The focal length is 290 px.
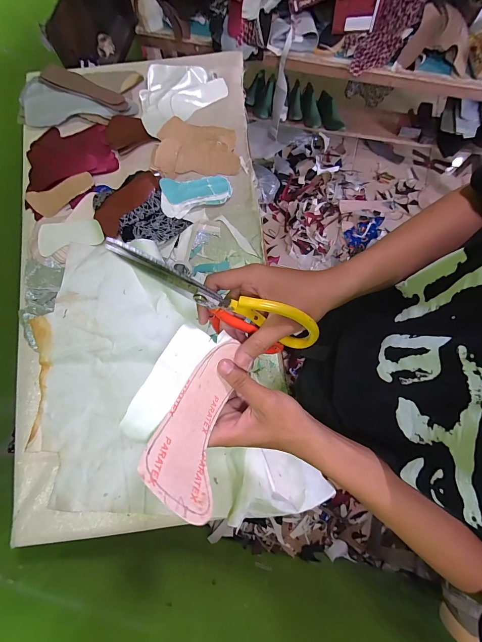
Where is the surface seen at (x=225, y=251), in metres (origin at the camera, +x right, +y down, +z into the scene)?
(-0.040, -0.175, 0.732)

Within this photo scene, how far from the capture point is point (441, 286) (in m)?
0.28

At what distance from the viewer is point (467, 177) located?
1600 millimetres

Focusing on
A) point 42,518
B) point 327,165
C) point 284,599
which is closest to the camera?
point 42,518

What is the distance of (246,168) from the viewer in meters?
0.77

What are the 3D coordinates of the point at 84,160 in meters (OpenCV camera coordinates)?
(-0.399, -0.411, 0.741)

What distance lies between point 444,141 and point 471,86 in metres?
0.34

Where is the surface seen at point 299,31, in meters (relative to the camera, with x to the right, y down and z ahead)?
(0.196, -0.974, 0.976)

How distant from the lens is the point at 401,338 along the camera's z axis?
289mm

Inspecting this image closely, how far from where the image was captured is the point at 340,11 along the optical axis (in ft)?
3.12

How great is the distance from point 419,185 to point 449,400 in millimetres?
1823

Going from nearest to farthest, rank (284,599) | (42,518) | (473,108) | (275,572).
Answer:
(42,518) → (284,599) → (275,572) → (473,108)

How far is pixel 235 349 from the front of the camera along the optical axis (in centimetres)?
30.2

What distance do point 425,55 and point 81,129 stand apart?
1.14m

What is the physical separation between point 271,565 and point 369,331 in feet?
3.64

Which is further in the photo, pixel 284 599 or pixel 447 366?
pixel 284 599

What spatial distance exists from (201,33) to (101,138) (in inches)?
23.40

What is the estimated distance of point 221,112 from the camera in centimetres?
81.6

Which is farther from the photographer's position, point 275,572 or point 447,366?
point 275,572

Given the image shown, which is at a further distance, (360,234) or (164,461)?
(360,234)

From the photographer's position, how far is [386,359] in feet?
0.95

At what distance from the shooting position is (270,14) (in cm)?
91.8

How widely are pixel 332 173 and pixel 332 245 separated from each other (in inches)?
16.31
